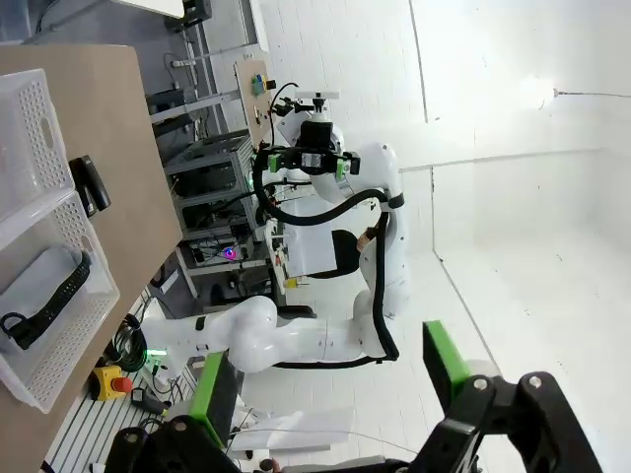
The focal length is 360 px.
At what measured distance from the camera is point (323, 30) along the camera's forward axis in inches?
122.43

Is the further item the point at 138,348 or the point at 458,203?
the point at 458,203

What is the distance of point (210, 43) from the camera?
3186 mm

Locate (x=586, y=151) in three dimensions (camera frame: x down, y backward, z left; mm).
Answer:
(-1117, -3288, -3329)

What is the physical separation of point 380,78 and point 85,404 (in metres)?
3.558

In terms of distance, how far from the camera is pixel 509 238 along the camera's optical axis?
388.6 centimetres

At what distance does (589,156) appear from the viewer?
330.2 cm

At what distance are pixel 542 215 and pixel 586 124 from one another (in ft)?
4.172

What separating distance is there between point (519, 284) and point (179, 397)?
329.8 centimetres

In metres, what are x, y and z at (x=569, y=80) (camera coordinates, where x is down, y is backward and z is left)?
(-1.846, -2.962, -2.928)

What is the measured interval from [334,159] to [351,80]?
3.143m

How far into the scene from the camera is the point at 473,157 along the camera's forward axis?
3.543m

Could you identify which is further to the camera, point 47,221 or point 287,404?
point 287,404

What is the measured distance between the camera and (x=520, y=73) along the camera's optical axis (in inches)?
120.11

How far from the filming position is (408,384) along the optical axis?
2.562m

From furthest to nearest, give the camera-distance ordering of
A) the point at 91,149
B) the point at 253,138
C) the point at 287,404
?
the point at 287,404, the point at 253,138, the point at 91,149

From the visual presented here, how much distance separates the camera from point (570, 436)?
7.3 cm
